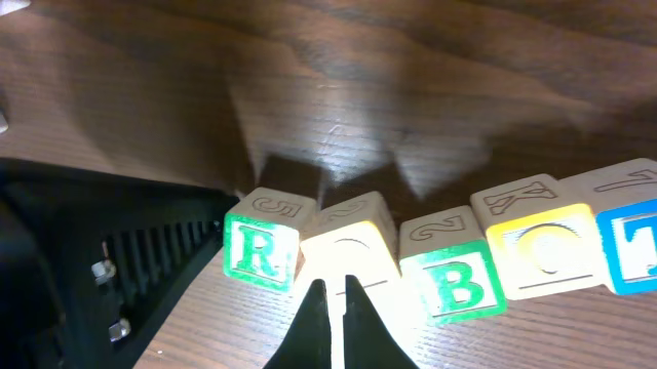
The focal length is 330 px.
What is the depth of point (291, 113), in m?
0.14
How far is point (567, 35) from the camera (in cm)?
11.1
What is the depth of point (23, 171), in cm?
9.4
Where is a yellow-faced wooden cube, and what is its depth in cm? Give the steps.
Pixel: (537, 220)
Endpoints: (523, 179), (557, 292)
Apparent span = sqrt((557 - 523)^2 + (292 - 179)^2) = 118 px
Real span ≈ 3.9 cm
Depth = focal length * real span / apparent span = 330 * 3.9 / 118 = 10.9 cm
